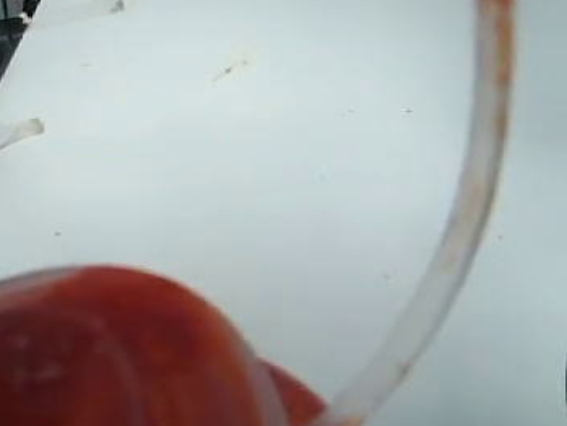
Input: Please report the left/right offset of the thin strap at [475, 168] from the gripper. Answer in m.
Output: Right 0.097m.
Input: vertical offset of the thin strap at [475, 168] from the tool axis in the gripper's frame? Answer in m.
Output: Down 0.043m.
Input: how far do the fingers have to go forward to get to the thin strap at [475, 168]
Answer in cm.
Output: 19.1cm.
